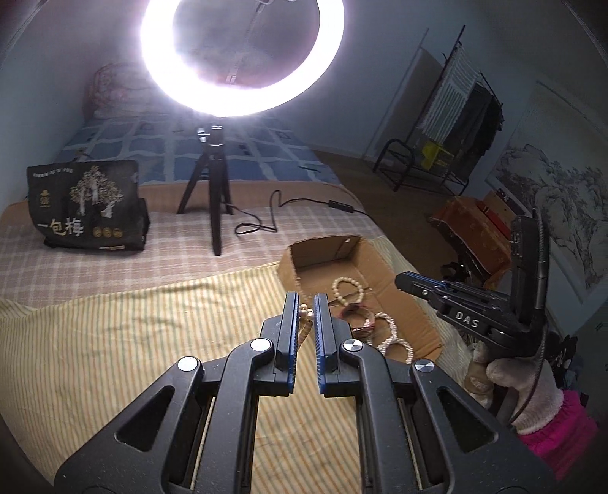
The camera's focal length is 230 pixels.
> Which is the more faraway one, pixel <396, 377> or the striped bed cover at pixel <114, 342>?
striped bed cover at pixel <114, 342>
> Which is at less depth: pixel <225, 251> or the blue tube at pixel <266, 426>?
Not in this picture.
